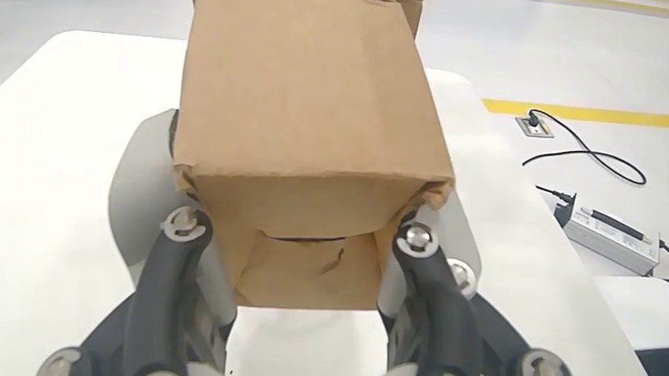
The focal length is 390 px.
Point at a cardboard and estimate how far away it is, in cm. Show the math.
Position in the image: (309, 138)
Edge pixels: (177, 125), (441, 130)
Apparent size = sqrt((441 - 177)**2 + (130 - 125)**2) = 264 px
Real size ~ 6.9 cm
Depth = focal length * real size / apparent size = 390 * 6.9 / 264 = 10.2 cm
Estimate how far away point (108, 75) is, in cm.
46.1
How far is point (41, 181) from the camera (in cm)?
33.2
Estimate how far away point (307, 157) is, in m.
0.10
